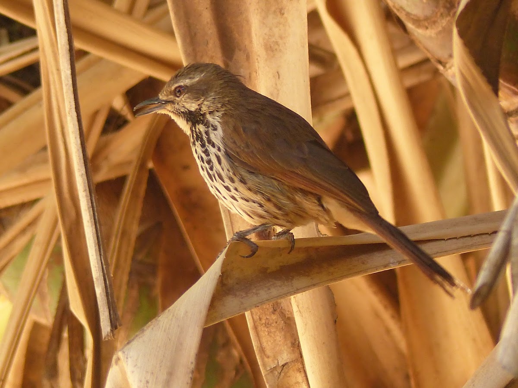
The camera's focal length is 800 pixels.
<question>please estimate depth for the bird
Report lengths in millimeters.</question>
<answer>352</answer>
